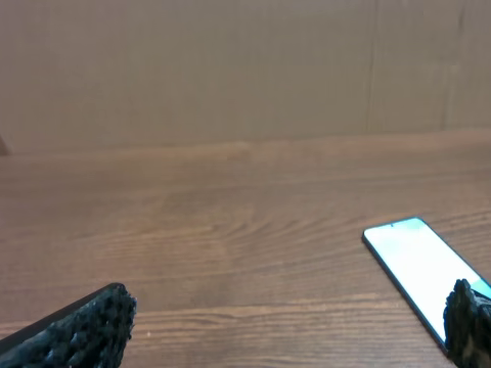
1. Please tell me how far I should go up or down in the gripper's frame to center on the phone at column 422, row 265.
5.5 in down.
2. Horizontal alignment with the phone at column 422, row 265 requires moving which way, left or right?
Right.
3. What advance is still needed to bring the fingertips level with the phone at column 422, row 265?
7.2 in.
